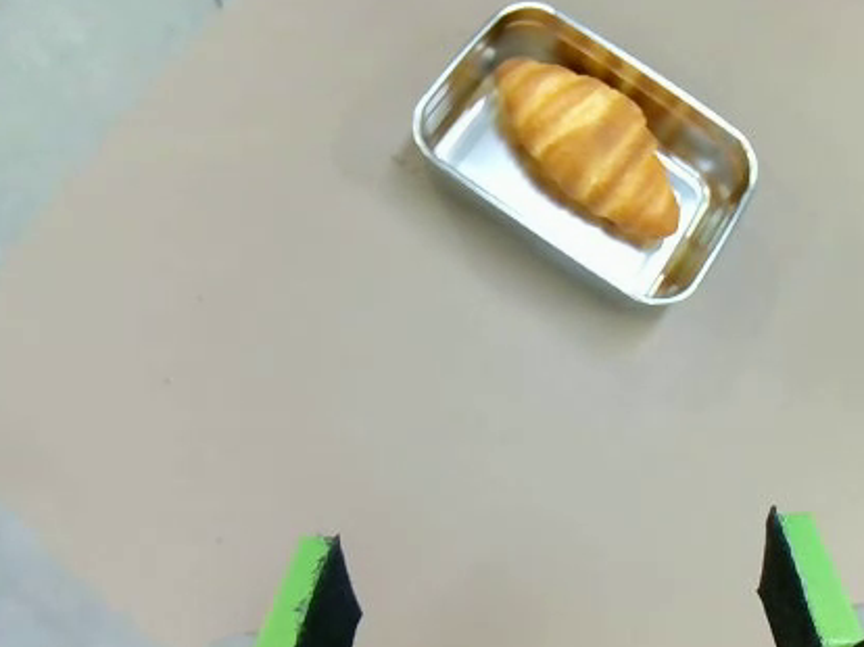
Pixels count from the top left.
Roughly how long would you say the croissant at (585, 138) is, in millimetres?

about 142mm

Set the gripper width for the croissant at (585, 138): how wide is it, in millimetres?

about 71mm

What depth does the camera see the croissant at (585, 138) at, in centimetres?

about 43.5cm

